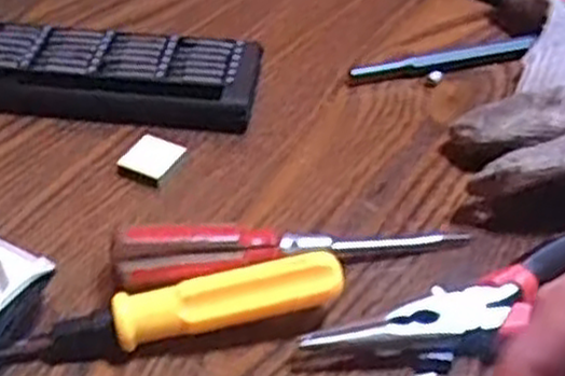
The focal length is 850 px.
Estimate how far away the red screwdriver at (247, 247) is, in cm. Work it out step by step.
Edges: (116, 283), (471, 235)
Real size across the view ≈ 14.1 cm
Size in pixels = √((471 - 116)² + (283 - 235)²) = 358 px
Depth = focal length × real size / size in pixels = 850 × 14.1 / 358 = 33.5 cm
